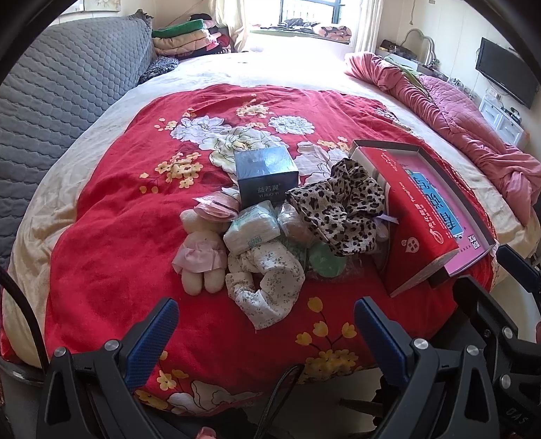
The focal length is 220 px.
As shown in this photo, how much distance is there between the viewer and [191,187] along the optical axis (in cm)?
31.9

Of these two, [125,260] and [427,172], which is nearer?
[125,260]

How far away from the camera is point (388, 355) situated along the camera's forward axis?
6.5cm

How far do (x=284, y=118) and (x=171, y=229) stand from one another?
38.8 centimetres

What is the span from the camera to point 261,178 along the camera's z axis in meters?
0.249

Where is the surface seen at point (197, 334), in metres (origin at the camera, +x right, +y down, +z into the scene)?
(-0.074, 0.114, 0.184)

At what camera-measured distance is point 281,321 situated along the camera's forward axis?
0.649 ft

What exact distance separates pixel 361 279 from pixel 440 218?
0.124 metres

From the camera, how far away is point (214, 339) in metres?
0.183

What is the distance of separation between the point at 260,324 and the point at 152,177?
298mm

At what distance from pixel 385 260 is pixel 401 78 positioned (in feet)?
3.541

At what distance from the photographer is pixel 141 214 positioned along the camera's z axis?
263 millimetres

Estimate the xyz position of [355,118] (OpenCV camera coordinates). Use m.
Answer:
(0.236, -0.287, 0.522)

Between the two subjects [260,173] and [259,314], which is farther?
[260,173]

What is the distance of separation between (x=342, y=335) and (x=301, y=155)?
0.974ft

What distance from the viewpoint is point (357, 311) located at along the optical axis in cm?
10.1

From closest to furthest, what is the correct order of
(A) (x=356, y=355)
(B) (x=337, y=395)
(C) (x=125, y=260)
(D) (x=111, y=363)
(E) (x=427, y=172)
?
1. (D) (x=111, y=363)
2. (A) (x=356, y=355)
3. (C) (x=125, y=260)
4. (E) (x=427, y=172)
5. (B) (x=337, y=395)

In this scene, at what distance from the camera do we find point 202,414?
15.8cm

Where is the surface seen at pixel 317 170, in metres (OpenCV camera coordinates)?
(0.078, -0.083, 0.347)

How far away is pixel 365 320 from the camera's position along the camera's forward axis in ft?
0.298

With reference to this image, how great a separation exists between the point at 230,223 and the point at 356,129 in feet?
1.380

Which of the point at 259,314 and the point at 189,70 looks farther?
the point at 189,70

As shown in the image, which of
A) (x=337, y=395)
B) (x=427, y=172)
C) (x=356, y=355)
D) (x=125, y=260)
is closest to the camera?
(x=356, y=355)
